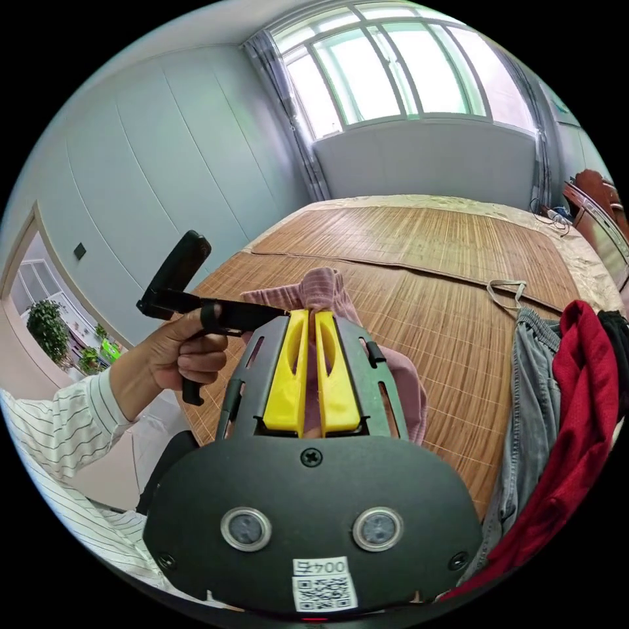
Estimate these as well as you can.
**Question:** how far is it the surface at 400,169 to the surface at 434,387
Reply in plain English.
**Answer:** I get 2.431 m.

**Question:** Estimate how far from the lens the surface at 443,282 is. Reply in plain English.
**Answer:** It's roughly 0.557 m from the lens.

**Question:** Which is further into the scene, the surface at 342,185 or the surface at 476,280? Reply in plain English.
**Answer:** the surface at 342,185

